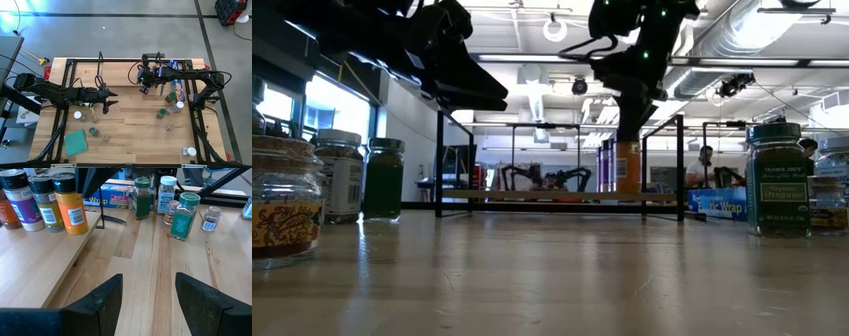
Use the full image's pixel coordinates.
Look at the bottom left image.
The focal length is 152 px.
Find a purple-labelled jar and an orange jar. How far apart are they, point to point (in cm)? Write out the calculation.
Purple-labelled jar: pixel (22, 202), depth ≈ 27.9 cm
Orange jar: pixel (71, 207), depth ≈ 27.5 cm
Difference across the image ≈ 9.4 cm
Depth difference = 27.9 - 27.5 = 0.4 cm
Total distance = sqrt(difference across the image^2 + depth difference^2) = sqrt(9.4^2 + 0.4^2) = 9.4 cm
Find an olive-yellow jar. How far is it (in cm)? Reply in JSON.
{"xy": [46, 205], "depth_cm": 28.1}
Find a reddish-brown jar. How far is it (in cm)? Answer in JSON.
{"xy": [0, 202], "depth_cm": 28.5}
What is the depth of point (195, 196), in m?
0.335
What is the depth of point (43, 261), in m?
0.261
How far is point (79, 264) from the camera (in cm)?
32.1
